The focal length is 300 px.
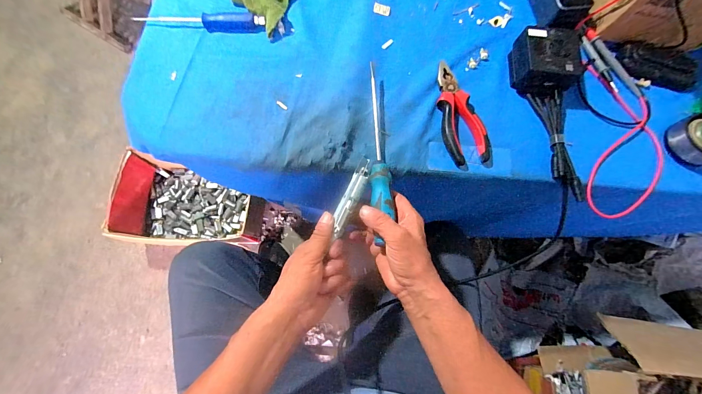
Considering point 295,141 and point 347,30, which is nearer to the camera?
point 295,141

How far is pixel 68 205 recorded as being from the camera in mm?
990

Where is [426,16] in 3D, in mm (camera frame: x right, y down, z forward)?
(121, -288, 470)

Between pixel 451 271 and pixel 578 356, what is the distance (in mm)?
490

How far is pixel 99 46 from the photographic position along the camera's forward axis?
3.905ft

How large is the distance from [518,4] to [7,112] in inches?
64.96

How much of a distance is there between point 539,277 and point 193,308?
0.938 metres

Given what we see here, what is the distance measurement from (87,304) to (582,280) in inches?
57.92

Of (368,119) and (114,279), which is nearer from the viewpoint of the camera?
(368,119)

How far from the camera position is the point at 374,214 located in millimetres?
344

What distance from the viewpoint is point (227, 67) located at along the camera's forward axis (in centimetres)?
42.8

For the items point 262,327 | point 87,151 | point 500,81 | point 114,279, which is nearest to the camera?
point 262,327

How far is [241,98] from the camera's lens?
41.3cm

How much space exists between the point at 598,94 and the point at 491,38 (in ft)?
0.589

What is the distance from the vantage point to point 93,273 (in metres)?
0.944

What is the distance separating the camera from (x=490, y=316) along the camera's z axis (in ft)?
2.865

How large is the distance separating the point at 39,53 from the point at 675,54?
6.188 feet

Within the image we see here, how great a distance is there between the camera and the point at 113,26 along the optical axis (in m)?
1.173

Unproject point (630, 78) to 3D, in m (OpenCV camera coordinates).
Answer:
(0.421, -0.179, 0.446)

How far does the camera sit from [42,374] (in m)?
0.850

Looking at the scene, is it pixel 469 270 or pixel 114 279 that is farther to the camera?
pixel 114 279

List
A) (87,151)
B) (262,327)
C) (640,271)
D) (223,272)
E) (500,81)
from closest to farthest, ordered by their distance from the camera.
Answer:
1. (262,327)
2. (500,81)
3. (223,272)
4. (640,271)
5. (87,151)

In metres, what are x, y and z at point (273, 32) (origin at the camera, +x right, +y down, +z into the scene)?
(-0.116, -0.248, 0.444)
